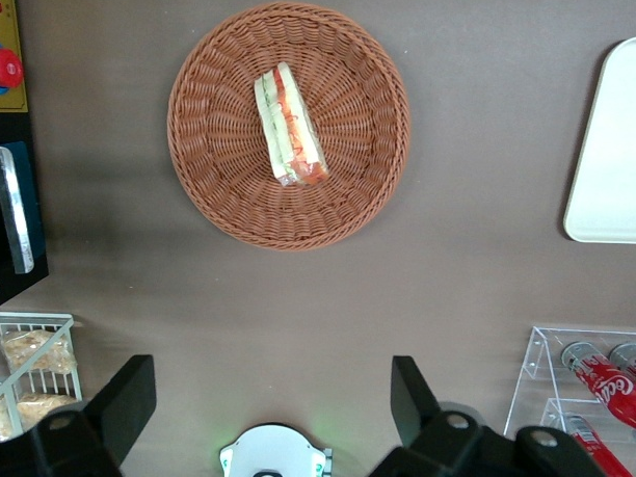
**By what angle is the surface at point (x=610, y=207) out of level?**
about 0 deg

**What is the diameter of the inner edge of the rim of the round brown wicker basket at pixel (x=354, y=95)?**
about 10.9 in

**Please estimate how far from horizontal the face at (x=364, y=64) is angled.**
about 61 deg

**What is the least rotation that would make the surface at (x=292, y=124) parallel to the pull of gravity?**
about 46 deg

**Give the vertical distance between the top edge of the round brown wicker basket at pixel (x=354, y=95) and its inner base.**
about 1.7 in

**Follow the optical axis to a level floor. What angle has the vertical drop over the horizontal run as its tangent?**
about 71 deg

